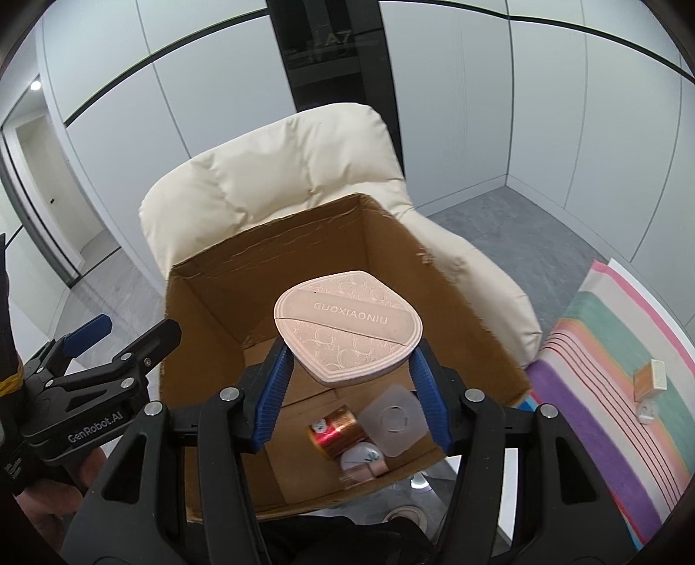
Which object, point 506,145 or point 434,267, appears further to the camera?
point 506,145

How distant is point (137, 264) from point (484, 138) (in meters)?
1.678

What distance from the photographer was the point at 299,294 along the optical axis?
126 millimetres

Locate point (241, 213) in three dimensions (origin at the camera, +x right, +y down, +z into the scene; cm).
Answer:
(-20.4, -11.5, 47.2)

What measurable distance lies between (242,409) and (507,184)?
174.2cm

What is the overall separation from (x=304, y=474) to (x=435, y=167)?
3.975ft

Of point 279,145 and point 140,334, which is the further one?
point 140,334

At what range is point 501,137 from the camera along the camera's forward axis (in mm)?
1136

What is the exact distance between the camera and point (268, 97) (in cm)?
67.8

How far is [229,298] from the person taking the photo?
14.66 inches

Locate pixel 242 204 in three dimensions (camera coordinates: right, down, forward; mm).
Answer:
(-199, -130, 464)

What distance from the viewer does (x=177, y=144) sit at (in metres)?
0.643

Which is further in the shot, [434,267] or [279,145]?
[279,145]

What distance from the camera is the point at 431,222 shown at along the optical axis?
44.6cm

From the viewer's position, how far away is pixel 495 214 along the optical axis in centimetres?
121.3

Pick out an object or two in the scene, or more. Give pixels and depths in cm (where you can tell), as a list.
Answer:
- clear plastic lid (392, 420)
- open cardboard box (217, 278): 34.0 cm
- striped cloth (607, 370)
- cream chair (269, 170): 45.7 cm
- pink powder puff (347, 326): 11.5 cm
- small orange box (649, 380)

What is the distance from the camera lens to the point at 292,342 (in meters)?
0.107

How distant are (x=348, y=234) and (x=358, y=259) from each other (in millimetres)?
55
